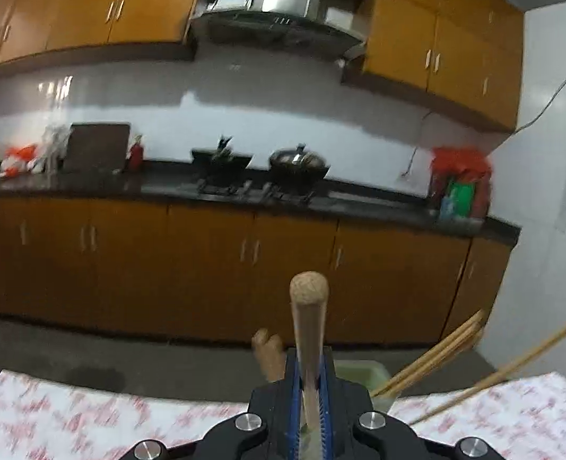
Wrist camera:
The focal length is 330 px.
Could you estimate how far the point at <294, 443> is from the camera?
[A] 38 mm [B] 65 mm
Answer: [B]
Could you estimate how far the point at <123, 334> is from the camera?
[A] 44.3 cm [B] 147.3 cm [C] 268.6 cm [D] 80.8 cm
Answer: [B]
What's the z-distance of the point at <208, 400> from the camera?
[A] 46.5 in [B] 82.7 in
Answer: [A]
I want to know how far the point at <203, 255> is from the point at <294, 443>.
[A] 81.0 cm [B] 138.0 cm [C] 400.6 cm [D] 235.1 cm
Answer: [B]
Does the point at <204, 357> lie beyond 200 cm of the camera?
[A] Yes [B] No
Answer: [B]
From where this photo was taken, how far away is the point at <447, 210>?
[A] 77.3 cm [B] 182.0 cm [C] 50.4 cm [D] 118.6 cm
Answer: [B]
